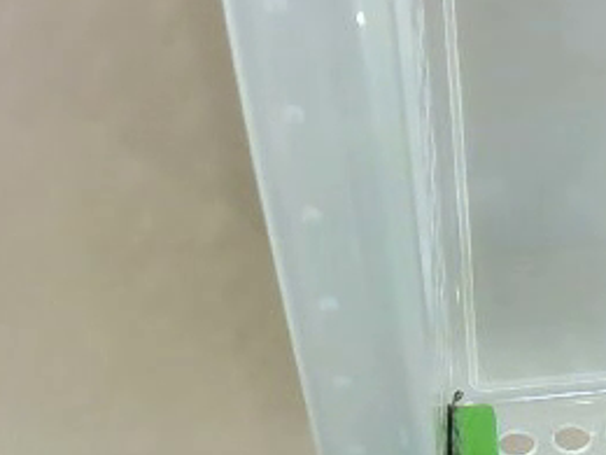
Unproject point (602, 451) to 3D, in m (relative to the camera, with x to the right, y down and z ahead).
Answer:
(0.066, 0.051, 0.176)

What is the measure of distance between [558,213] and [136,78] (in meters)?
0.089

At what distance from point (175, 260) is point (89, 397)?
0.052m

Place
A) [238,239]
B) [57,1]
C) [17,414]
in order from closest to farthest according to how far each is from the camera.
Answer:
[57,1] < [238,239] < [17,414]

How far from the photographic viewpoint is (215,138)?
0.544 feet

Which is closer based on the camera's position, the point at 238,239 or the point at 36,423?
the point at 238,239

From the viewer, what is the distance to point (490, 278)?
0.178 metres

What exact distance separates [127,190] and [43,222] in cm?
2.3

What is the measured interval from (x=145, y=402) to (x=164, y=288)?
1.43 inches

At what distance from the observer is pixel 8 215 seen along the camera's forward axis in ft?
0.596

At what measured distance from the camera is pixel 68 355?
0.658ft

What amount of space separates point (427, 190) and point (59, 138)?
0.076 m

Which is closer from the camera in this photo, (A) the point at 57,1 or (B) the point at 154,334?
(A) the point at 57,1

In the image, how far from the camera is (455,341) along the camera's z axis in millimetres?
189

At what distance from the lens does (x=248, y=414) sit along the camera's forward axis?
0.202 meters

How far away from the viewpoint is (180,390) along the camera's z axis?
201 millimetres

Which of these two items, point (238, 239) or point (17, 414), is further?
point (17, 414)

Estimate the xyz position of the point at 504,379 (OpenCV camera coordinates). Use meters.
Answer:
(0.047, 0.036, 0.195)

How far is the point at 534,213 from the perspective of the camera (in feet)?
0.551

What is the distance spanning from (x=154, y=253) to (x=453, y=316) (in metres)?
0.067

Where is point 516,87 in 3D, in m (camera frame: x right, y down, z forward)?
(0.040, -0.026, 0.153)

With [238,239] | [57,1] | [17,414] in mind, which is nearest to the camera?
[57,1]

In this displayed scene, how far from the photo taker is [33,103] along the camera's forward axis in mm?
167
